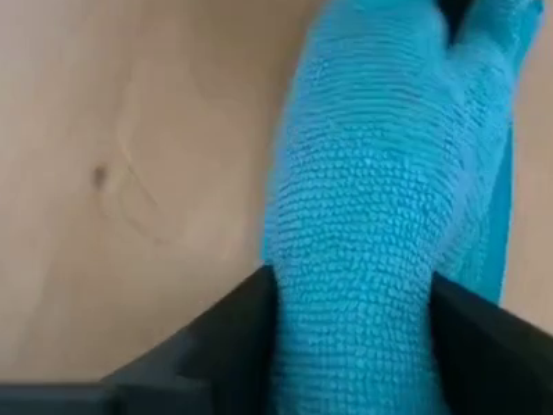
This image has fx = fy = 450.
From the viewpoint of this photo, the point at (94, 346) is 89 mm away.
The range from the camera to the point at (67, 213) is 94 mm.
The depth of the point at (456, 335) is 84 mm.
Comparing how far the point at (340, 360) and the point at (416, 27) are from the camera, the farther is the point at (416, 27).
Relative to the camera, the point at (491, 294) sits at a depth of 99 mm.
